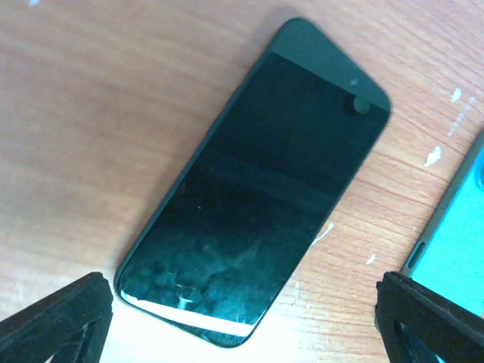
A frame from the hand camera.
1. State the gripper-frame displacement from the fingertips to the black phone. Round it.
1 cm right, 1 cm up and 5 cm forward
